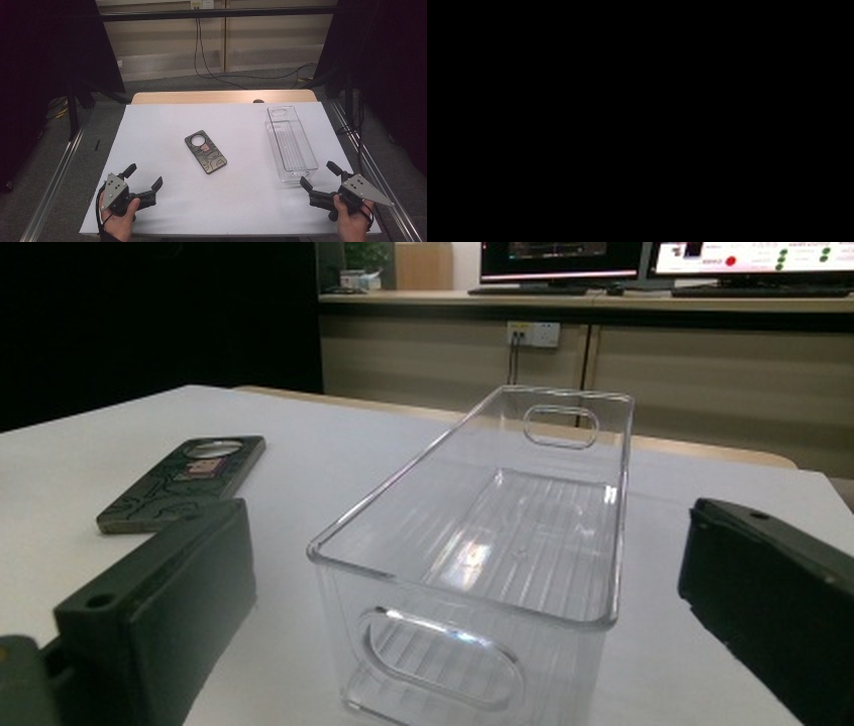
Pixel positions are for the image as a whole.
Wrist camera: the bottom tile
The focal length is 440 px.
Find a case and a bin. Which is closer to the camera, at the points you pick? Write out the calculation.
Case: pixel (184, 482), depth ≈ 34.0 cm
Bin: pixel (483, 544), depth ≈ 27.7 cm
Comparison: 27.7 < 34.0
Closer: bin
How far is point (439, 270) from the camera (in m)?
3.189
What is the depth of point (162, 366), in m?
1.332
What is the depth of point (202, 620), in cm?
7.2
